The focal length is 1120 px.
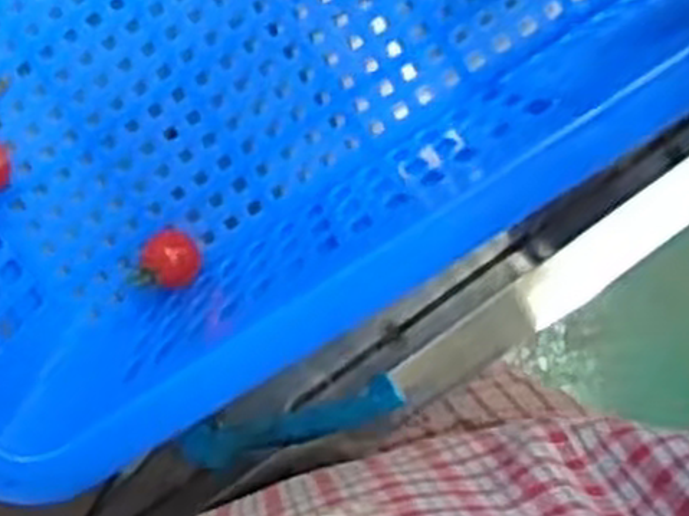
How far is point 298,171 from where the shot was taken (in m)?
0.519

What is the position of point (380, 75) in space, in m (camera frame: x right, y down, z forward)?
(0.014, -0.083, 0.517)

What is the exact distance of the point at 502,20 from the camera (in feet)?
1.677

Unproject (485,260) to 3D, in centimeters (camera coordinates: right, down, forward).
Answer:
(6.5, 0.1, 55.6)

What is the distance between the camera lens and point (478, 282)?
556mm

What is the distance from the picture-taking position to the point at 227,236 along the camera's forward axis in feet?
1.693

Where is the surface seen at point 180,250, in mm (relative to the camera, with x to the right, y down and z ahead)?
(-75, -3, 496)

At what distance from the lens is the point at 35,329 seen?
471 mm

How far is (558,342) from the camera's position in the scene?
1.371 m

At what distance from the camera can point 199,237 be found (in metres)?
0.514

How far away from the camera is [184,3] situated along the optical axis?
0.504 meters

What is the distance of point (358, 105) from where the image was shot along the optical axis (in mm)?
518
